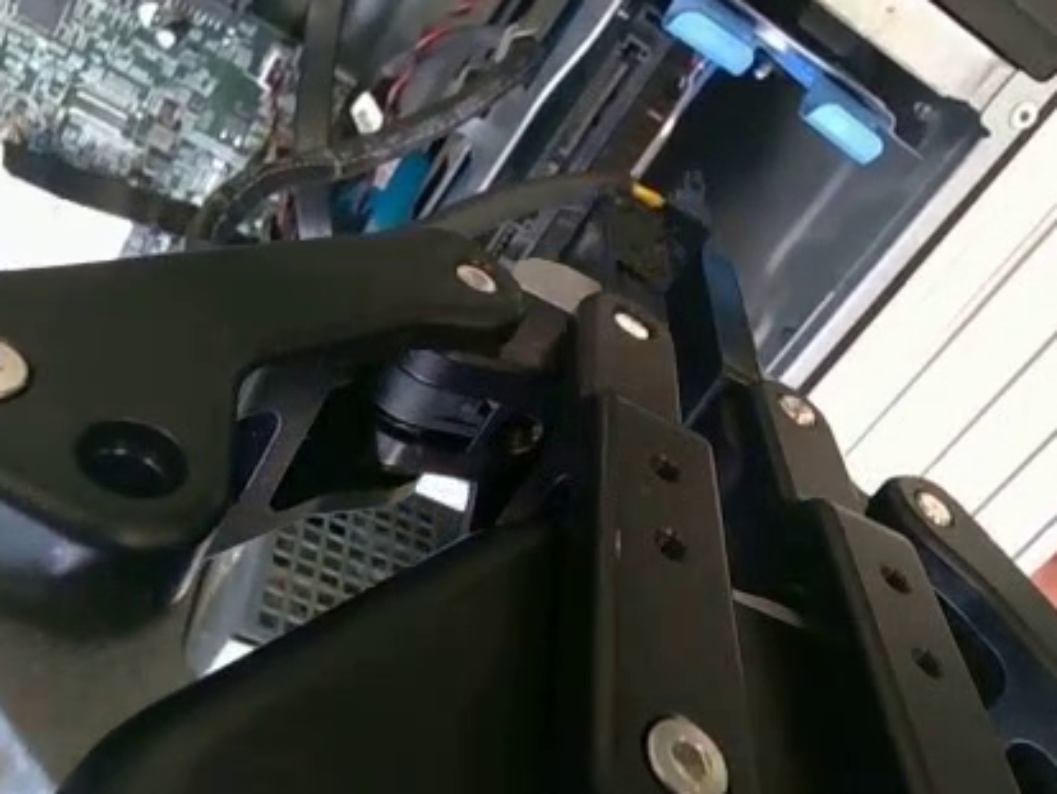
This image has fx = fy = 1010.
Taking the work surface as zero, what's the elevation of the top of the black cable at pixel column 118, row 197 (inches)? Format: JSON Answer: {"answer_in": 5.2}
